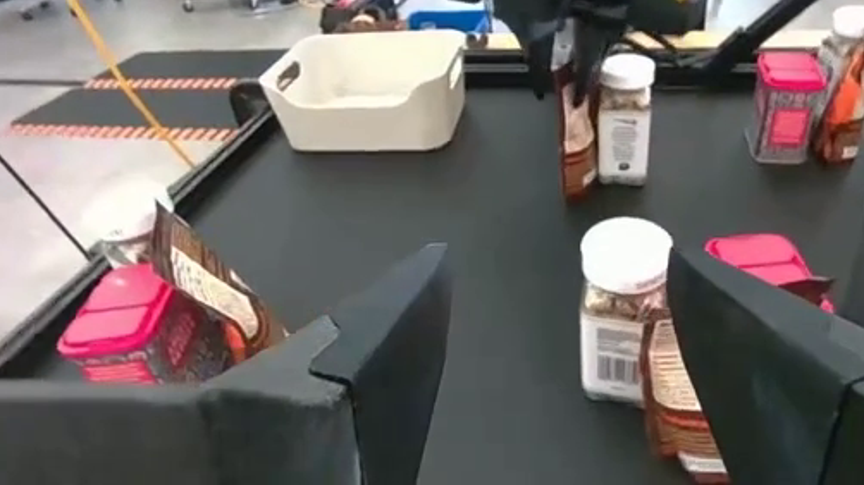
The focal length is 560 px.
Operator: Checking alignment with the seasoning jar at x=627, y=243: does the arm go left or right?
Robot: Right.
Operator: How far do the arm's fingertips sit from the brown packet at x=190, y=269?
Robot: 27.9 centimeters.
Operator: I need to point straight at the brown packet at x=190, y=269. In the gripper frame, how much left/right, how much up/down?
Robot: Left by 19.0 centimeters, then down by 9.8 centimeters.
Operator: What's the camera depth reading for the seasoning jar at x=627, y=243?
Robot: 28.1 centimeters.
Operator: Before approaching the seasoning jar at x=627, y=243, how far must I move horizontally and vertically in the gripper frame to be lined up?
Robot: Right by 5.0 centimeters, then down by 7.0 centimeters.
